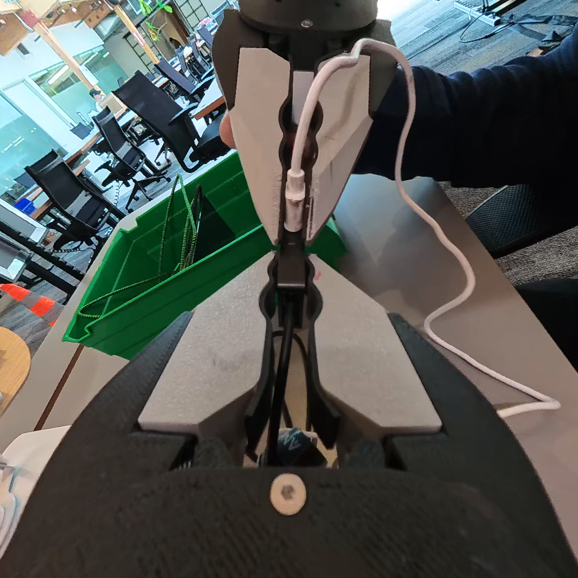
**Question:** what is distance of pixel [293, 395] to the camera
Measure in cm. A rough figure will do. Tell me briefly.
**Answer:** Somewhere near 26 centimetres.

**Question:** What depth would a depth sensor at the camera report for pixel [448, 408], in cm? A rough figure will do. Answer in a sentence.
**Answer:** It's roughly 7 centimetres from the lens.

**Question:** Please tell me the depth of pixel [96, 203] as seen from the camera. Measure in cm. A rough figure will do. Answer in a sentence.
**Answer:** It's about 295 centimetres away.

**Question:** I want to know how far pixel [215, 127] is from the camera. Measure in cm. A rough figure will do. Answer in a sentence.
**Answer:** The depth is 224 centimetres.

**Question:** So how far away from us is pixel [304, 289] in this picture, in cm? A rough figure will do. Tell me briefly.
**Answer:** 11 centimetres or so.

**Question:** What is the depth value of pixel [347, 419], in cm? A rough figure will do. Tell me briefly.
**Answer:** Approximately 7 centimetres.

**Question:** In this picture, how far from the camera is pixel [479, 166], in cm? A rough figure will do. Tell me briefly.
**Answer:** Looks like 26 centimetres.

